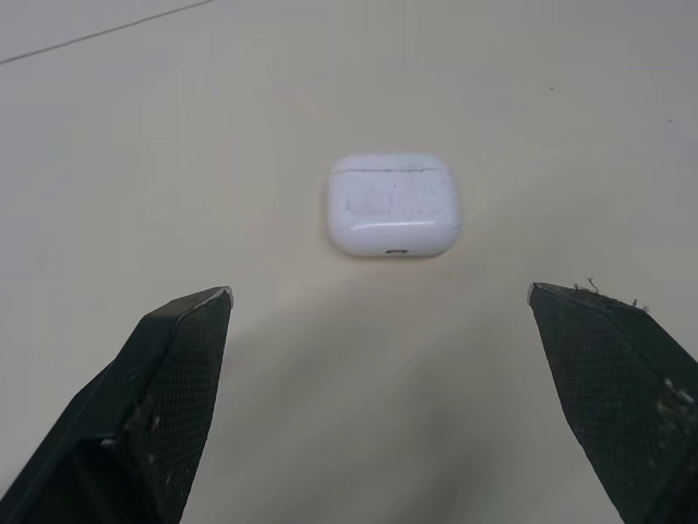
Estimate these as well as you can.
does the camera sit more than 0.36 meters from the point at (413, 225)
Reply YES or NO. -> NO
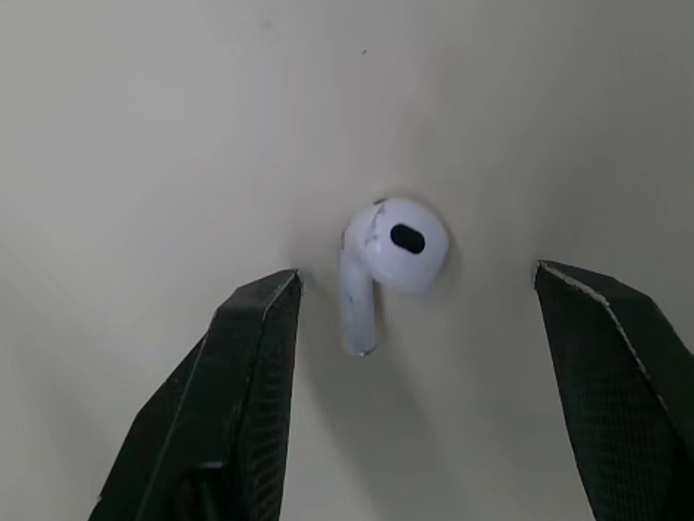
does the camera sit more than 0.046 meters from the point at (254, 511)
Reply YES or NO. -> YES
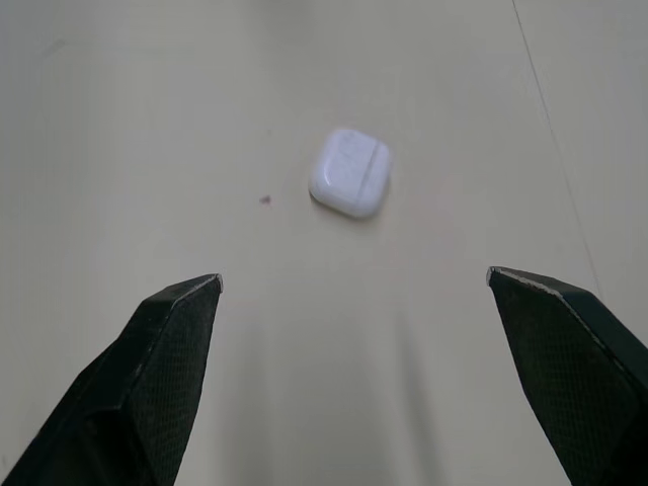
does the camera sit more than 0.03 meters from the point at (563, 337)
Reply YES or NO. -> YES
